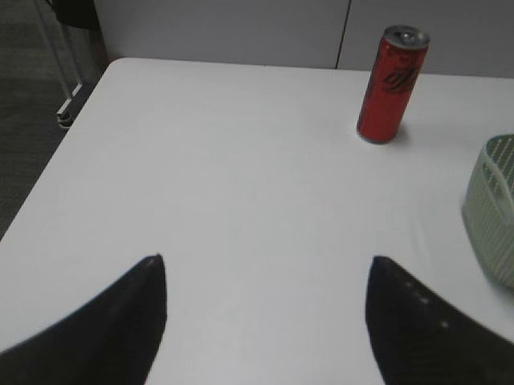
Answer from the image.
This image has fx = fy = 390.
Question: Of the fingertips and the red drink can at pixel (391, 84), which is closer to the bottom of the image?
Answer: the fingertips

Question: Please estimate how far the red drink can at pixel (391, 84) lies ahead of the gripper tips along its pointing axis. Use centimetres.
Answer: 38.5 centimetres

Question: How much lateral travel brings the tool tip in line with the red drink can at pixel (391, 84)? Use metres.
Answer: 0.156 metres to the right

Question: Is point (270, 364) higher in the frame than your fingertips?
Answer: no

